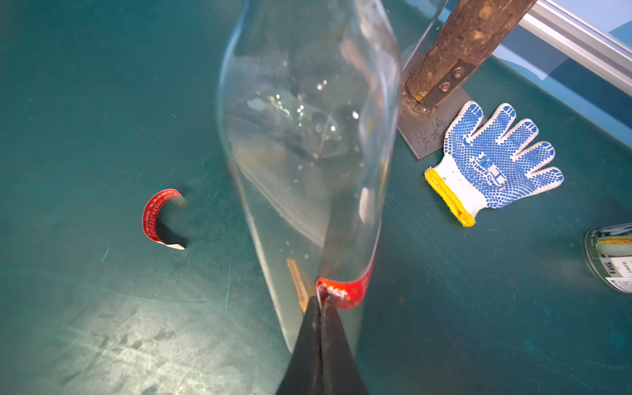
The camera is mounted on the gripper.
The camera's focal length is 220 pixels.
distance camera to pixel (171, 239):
0.207 m
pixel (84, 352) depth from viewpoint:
0.169 m
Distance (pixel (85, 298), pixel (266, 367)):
0.158 m
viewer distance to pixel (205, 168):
0.237 m
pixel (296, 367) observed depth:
0.061 m
